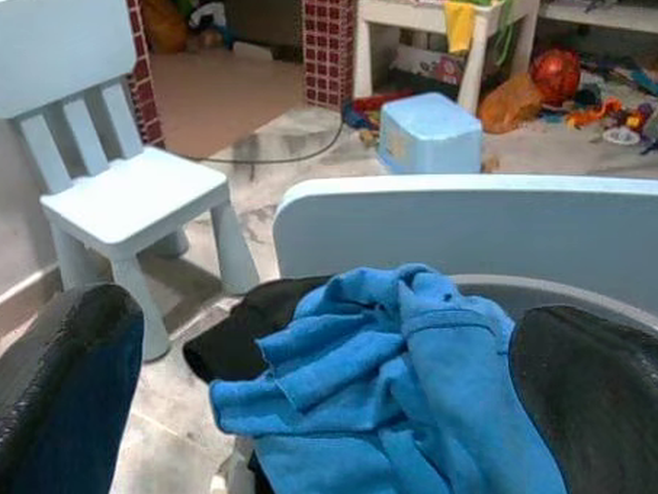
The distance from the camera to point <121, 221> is 1.12 meters.
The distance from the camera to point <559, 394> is 0.09 meters.
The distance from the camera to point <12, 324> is 1.27 meters.
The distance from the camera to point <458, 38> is 1.86 meters.
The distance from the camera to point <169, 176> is 1.25 meters.
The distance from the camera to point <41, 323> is 0.08 meters.
